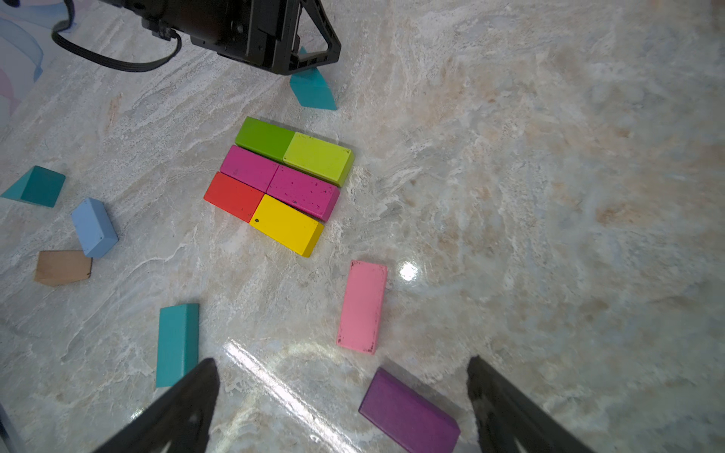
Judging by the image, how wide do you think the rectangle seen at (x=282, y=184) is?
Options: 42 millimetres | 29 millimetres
29 millimetres
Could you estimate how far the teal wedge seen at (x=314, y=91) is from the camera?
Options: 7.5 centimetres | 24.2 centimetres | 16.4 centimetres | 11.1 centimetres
24.2 centimetres
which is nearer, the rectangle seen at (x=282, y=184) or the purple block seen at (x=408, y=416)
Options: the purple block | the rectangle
the purple block
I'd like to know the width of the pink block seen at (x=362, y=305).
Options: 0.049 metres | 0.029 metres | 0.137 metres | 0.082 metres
0.029 metres
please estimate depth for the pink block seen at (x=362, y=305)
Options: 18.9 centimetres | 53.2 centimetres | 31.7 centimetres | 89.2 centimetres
18.9 centimetres
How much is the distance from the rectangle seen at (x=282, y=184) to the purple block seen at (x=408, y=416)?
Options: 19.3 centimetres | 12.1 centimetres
19.3 centimetres
